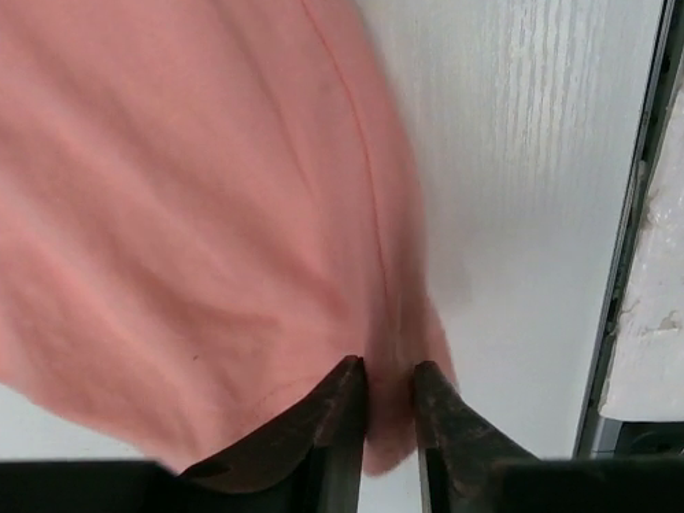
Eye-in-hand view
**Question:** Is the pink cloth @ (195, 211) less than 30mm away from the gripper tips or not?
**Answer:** no

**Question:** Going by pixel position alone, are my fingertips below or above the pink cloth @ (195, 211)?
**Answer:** below

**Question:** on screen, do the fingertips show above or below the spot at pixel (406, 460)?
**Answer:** above

